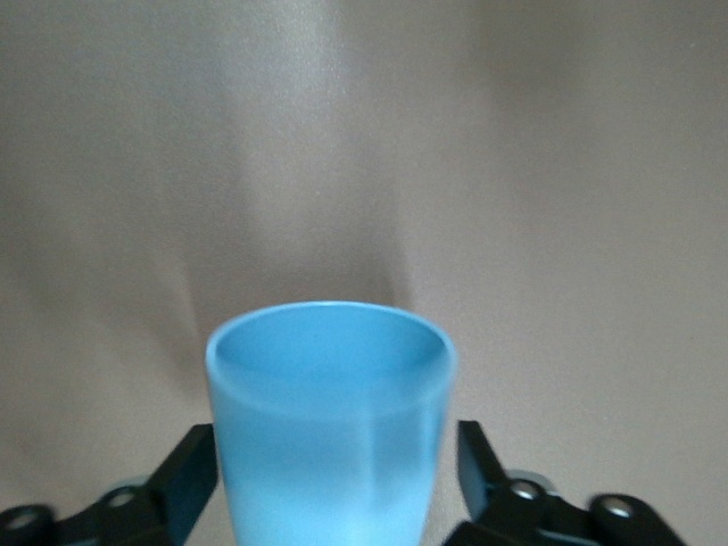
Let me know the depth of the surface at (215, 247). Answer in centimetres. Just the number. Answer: 18.0
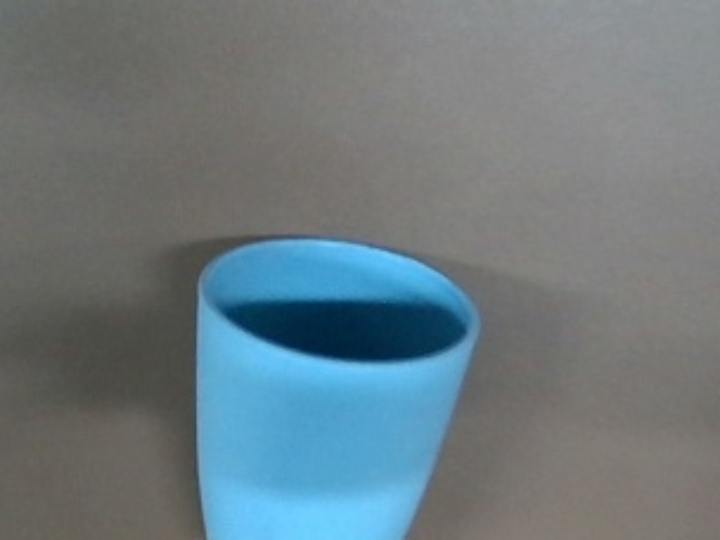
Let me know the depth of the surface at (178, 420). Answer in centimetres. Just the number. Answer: 30.8
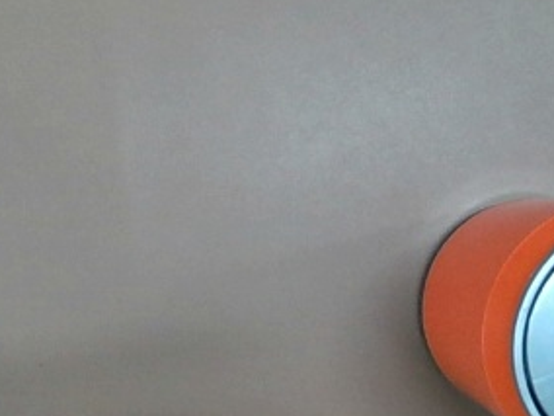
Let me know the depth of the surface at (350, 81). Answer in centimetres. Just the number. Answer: 64.7
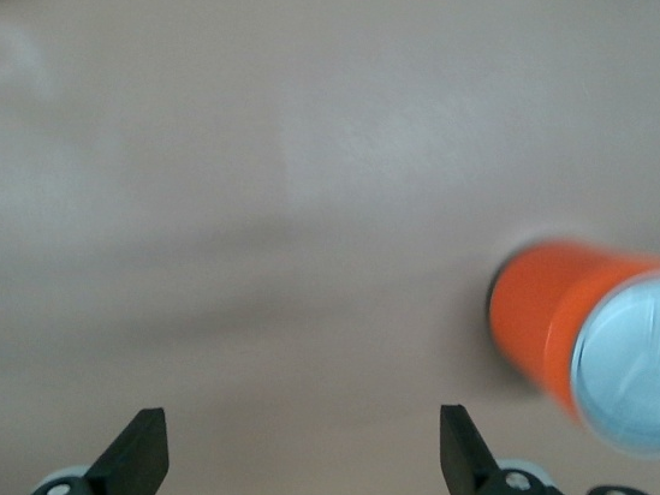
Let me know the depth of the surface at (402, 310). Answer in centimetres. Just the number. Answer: 61.8
